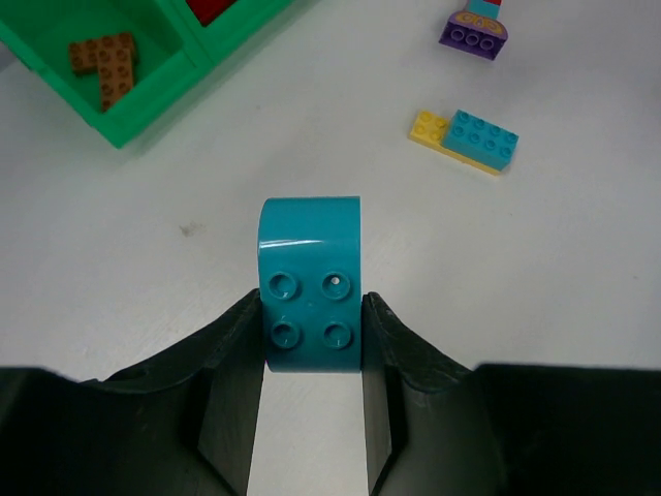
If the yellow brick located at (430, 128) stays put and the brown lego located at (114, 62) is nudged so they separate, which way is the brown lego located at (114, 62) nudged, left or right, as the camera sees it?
left
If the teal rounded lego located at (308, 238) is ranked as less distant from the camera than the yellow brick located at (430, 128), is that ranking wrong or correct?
correct
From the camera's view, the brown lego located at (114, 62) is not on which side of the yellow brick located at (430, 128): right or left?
right
